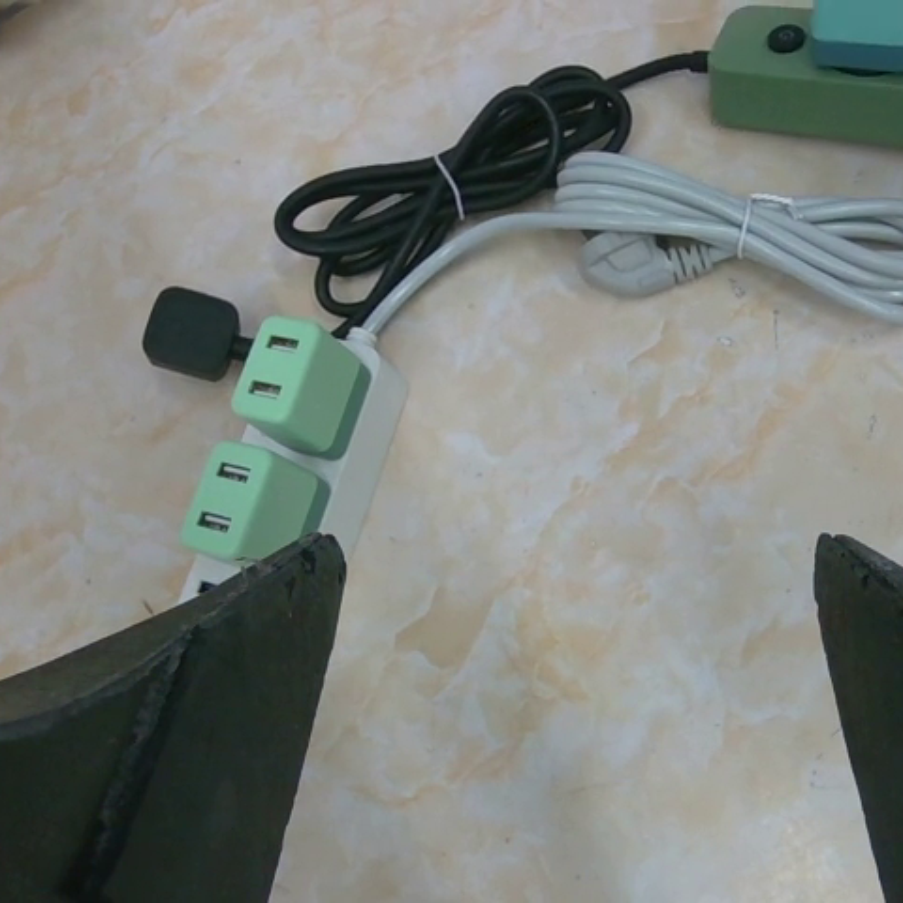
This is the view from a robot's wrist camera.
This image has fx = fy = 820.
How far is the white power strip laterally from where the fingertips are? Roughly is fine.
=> It's 9 cm left.
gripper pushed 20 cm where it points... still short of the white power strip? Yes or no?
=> No.
